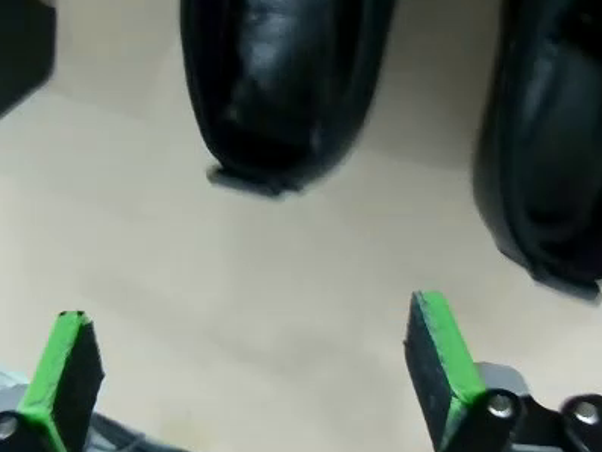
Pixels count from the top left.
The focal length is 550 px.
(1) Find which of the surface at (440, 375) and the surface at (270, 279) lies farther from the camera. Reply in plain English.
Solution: The surface at (270, 279) is the farther one.
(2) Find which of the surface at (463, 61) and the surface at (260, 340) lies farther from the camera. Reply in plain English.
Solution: The surface at (260, 340) is the farther one.
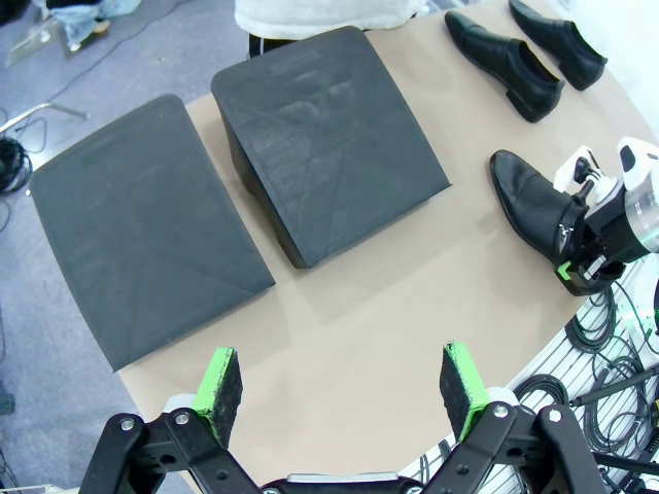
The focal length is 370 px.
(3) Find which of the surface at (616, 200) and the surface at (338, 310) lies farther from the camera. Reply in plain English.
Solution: The surface at (338, 310) is the farther one.
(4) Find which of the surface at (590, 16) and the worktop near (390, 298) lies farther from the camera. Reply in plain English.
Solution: The surface at (590, 16) is the farther one.
